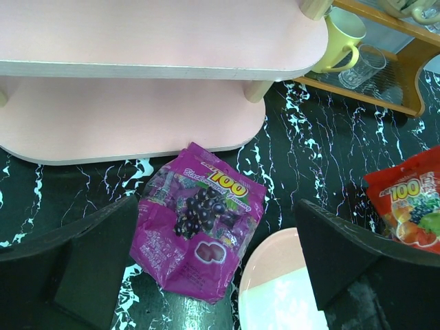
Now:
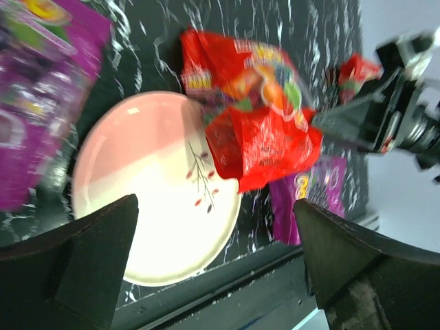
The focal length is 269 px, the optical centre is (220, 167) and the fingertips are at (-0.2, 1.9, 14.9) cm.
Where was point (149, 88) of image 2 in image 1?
[287, 225]
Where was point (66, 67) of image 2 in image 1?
[246, 218]
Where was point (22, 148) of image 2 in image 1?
[224, 264]
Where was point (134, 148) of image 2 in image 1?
[279, 266]
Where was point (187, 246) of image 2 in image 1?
out of view
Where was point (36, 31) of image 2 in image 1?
[234, 201]
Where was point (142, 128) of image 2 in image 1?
[283, 253]
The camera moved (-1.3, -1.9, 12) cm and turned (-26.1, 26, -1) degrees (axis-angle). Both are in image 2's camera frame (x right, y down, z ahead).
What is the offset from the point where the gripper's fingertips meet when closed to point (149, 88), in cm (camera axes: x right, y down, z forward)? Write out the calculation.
Match in image 1: (287, 225)
Lens distortion: small
Corrected for the turn = (287, 225) rotated by (26.1, -26, 1) degrees = (161, 98)
Parallax in x = 161 - 149 = 12 px
Pixels from centre = 161 - 220 = -59 px
Depth = (focal length * move right - pixels from centre * move ahead) / parallax = (269 * (-1.3) - (-59) * 12) / 12 = (-349.7 - (-708)) / 12 = 358.3 / 12 = 29.9 cm
Right of the camera = (x - centre x) * depth / focal length = (149 - 220) * 29.9 / 269 = -7.9 cm
Down from the camera = (y - centre y) * depth / focal length = (88 - 167) * 29.9 / 269 = -8.8 cm
Offset = (right, down, depth) - fingertips = (-7.9, -8.8, 29.9) - (-0.2, 1.9, 14.9) = (-7.7, -10.7, 15.0) cm
Between the fingers? no
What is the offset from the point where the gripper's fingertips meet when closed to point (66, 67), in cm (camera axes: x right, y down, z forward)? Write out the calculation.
Match in image 1: (246, 218)
Lens distortion: small
Corrected for the turn = (246, 218) rotated by (26.1, -26, 1) degrees = (117, 89)
Parallax in x = 117 - 66 = 51 px
Pixels from centre = 117 - 220 = -103 px
Depth = (focal length * move right - pixels from centre * move ahead) / parallax = (269 * (-1.3) - (-103) * 12) / 51 = (-349.7 - (-1236)) / 51 = 886.3 / 51 = 17.4 cm
Right of the camera ≈ -10.1 cm
Down from the camera ≈ -6.6 cm
Offset = (right, down, depth) - fingertips = (-10.1, -6.6, 17.4) - (-0.2, 1.9, 14.9) = (-9.9, -8.5, 2.5) cm
Between the fingers? no
